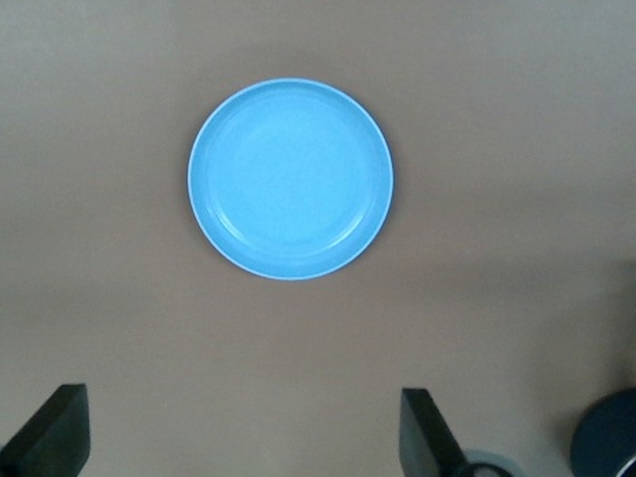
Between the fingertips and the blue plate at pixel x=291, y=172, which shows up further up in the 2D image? The blue plate at pixel x=291, y=172.
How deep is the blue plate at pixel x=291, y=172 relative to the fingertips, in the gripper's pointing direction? 37.1 centimetres.
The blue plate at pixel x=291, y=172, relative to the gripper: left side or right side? Right.
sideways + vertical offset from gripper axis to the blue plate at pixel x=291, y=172 Right by 2.1 centimetres / up by 5.3 centimetres.
